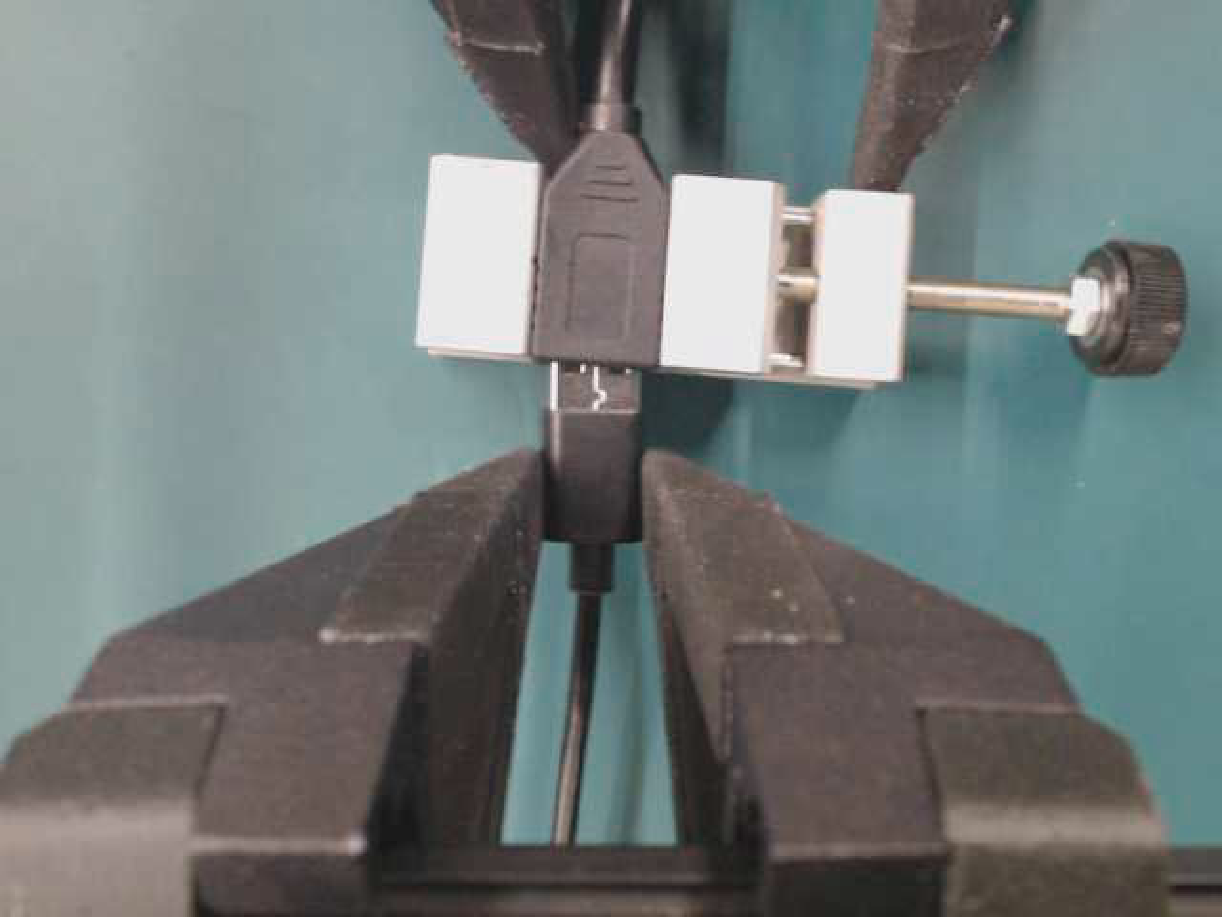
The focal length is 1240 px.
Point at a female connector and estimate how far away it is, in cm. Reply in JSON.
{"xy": [659, 268], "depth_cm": 15.2}
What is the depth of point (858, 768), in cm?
7.2
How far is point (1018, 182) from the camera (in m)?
0.172
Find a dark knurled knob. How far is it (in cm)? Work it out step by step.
Pixel: (1131, 308)
Endpoints: (1125, 375), (1136, 244)
Span in pixels = √((1136 − 1125)² + (375 − 244)²) = 131 px
Physical span ≈ 1.6 cm
Depth = focal length × physical span / span in pixels = 1240 × 1.6 / 131 = 15.1 cm
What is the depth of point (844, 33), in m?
0.174
